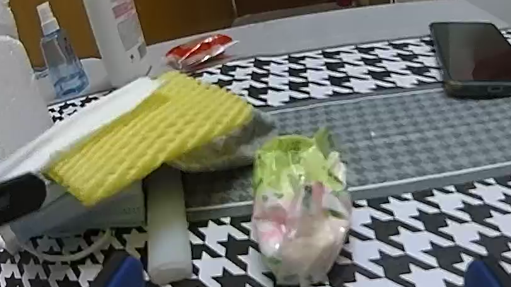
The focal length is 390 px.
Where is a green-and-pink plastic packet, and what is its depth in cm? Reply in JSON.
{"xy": [302, 214], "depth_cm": 16.0}
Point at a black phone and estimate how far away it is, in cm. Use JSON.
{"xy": [481, 57], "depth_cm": 30.9}
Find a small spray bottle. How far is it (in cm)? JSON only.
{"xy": [59, 60], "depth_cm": 42.3}
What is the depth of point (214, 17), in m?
2.987
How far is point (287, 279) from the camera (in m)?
0.158
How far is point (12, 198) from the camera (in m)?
0.136
